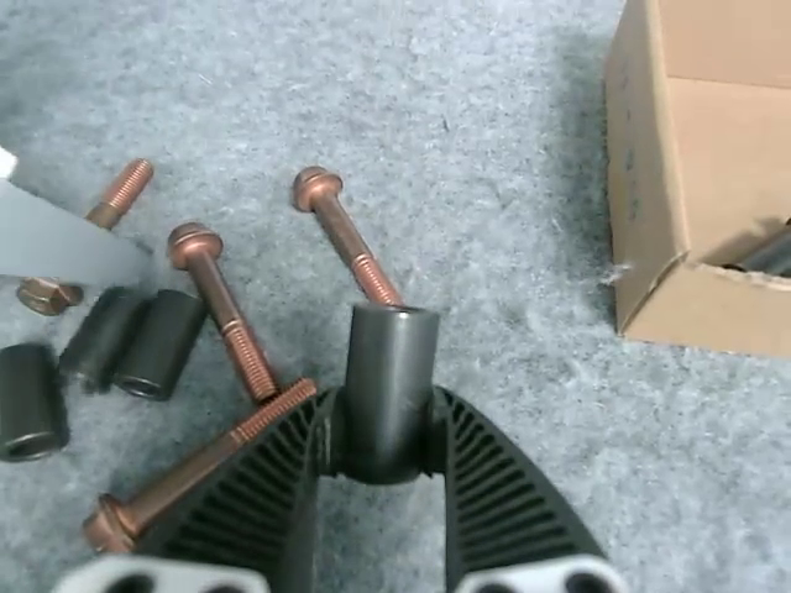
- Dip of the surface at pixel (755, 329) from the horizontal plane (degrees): 87 degrees
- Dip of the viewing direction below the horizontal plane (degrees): 58 degrees
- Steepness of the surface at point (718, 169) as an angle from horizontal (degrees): 0 degrees
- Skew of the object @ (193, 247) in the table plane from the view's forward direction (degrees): 24 degrees
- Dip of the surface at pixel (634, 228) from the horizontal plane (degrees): 89 degrees
